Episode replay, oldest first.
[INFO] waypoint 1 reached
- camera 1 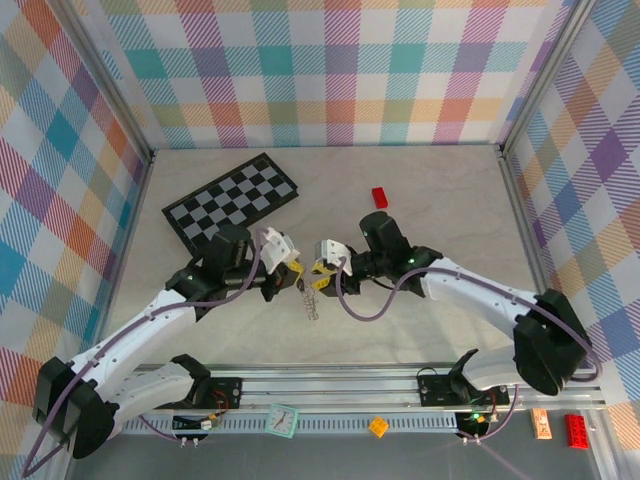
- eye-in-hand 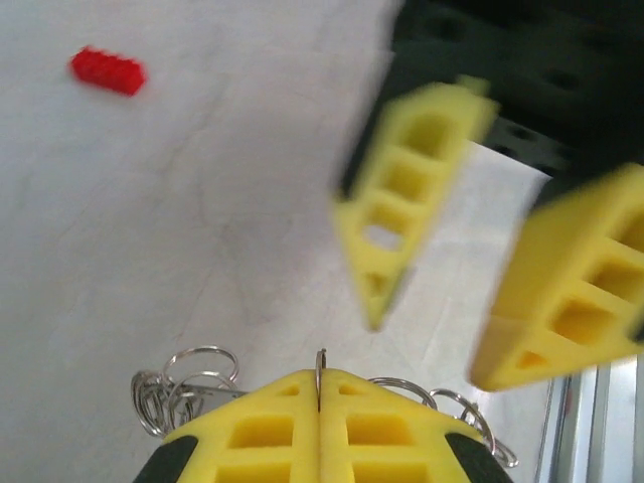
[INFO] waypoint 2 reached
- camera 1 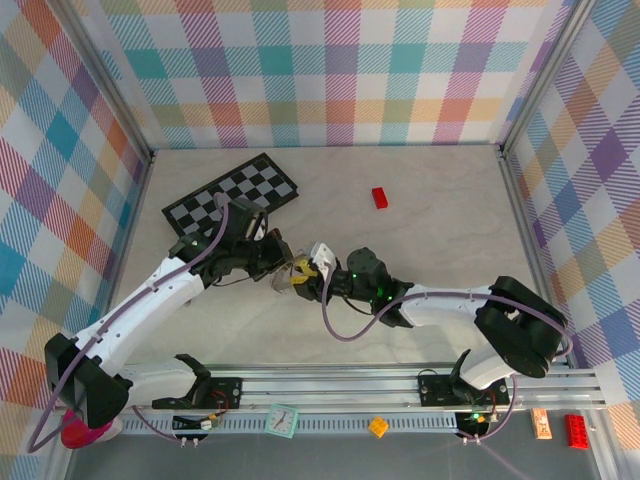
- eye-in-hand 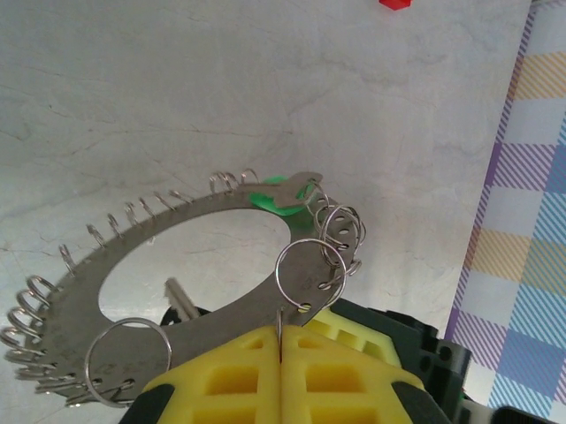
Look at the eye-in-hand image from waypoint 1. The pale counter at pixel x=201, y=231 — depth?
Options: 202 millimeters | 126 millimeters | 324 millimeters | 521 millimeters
324 millimeters
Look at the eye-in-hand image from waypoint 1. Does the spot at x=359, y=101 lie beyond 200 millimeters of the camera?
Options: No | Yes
Yes
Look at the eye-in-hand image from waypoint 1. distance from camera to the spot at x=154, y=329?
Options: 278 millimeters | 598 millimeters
278 millimeters
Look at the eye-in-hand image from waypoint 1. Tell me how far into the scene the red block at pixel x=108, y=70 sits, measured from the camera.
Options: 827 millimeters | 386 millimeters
386 millimeters
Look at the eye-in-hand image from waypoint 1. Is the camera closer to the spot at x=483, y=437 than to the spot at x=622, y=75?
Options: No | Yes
No
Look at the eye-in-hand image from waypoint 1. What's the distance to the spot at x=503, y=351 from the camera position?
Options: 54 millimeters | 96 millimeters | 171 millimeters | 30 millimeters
96 millimeters
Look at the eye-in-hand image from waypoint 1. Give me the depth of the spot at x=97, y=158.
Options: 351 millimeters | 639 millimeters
351 millimeters
